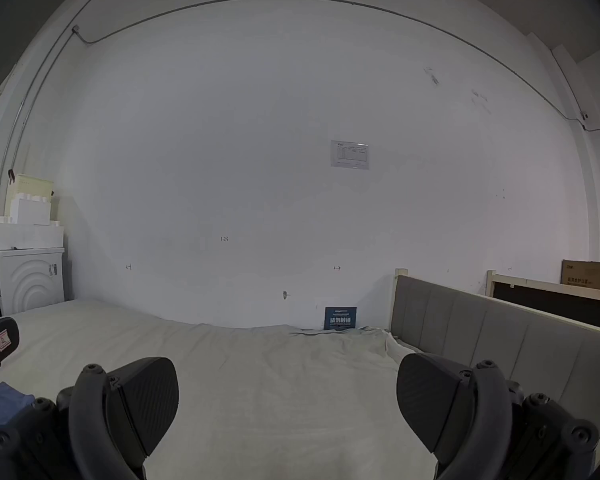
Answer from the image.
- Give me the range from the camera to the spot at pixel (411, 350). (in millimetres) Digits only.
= 745
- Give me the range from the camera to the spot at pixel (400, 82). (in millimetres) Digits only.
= 1249
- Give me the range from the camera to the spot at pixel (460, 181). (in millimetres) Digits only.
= 1261
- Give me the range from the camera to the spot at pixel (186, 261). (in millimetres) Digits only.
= 1144
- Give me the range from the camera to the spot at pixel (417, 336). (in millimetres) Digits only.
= 800
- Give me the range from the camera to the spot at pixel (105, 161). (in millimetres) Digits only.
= 1119
